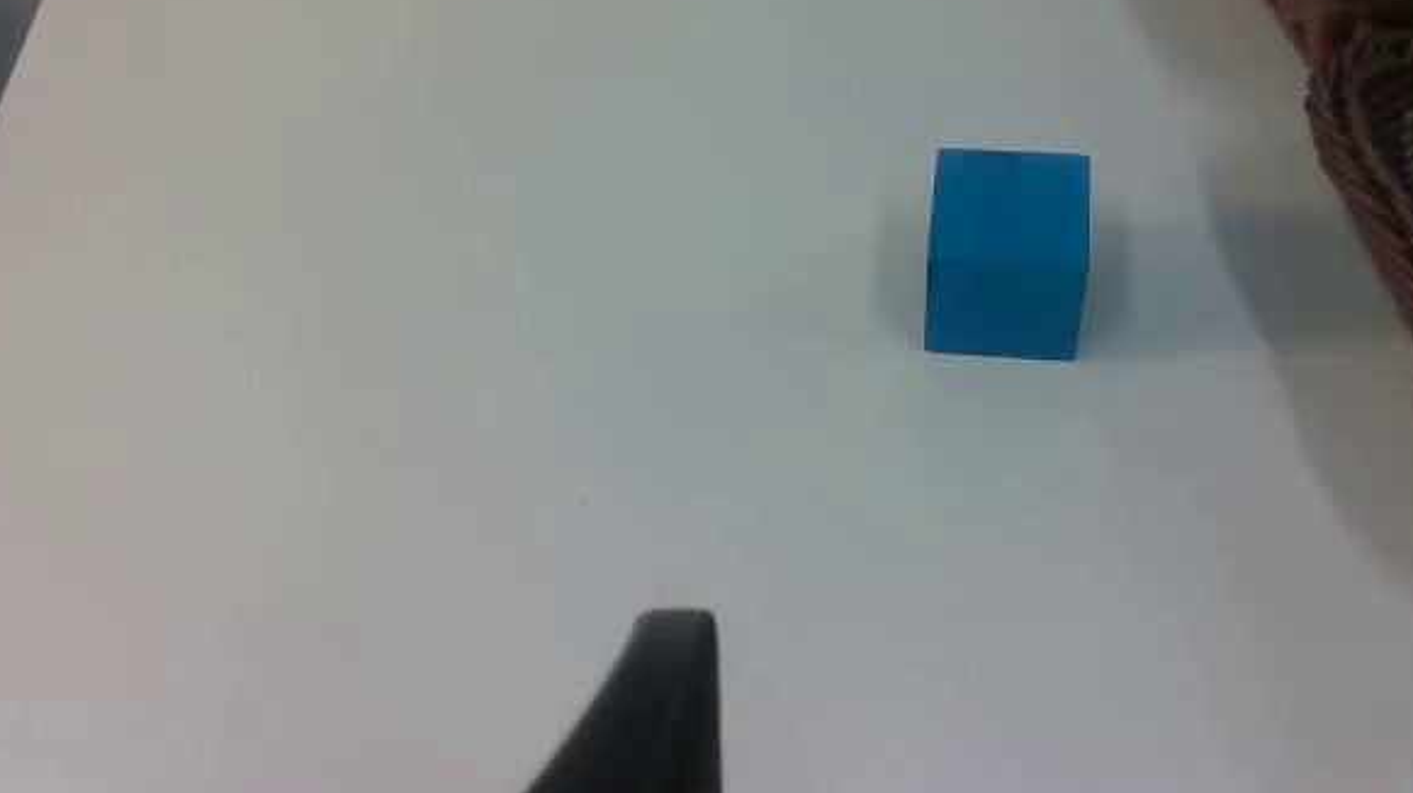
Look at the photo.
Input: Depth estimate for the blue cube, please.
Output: 18.4 inches
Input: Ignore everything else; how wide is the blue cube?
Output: 1.9 inches
